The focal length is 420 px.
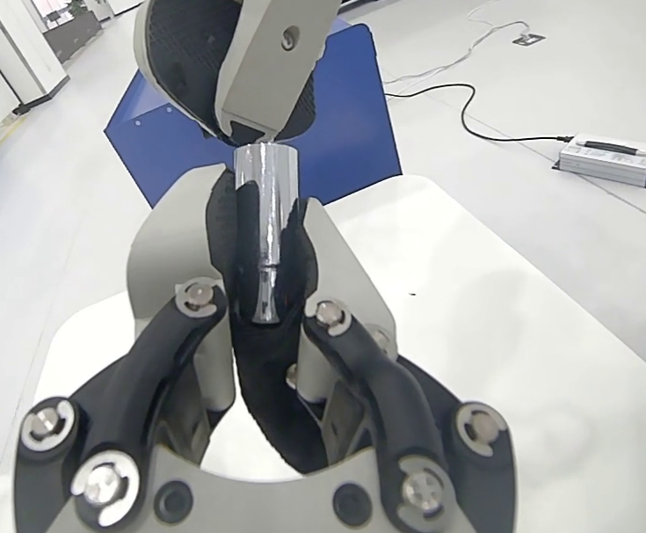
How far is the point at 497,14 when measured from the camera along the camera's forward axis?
2.595 meters

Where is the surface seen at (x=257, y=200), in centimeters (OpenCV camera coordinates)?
(-1.8, -1.8, 11.8)

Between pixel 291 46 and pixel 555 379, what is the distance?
0.362m

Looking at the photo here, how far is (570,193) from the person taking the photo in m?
1.376

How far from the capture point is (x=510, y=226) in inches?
53.23

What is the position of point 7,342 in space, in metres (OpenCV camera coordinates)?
(-1.286, 0.325, 1.600)

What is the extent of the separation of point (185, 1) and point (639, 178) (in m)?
1.549

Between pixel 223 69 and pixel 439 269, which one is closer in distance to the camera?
pixel 223 69

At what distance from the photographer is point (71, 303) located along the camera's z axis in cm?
167.2

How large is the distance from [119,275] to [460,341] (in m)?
1.652

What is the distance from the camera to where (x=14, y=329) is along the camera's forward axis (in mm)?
1642

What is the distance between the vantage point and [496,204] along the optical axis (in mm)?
1434

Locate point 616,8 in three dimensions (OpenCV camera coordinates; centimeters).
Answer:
(158.8, -137.1, 220.9)

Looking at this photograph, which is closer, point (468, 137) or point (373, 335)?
point (373, 335)

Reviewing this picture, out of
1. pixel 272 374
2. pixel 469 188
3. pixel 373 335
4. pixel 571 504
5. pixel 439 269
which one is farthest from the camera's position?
pixel 469 188

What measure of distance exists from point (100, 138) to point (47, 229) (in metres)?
1.293

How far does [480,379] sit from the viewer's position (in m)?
0.387

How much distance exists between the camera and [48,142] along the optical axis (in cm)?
358.6

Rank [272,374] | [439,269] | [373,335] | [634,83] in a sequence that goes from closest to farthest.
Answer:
1. [373,335]
2. [272,374]
3. [439,269]
4. [634,83]

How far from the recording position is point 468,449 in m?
0.076

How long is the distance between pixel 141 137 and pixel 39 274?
5.785ft

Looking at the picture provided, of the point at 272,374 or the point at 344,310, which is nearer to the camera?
the point at 344,310

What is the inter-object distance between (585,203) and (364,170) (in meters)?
0.973
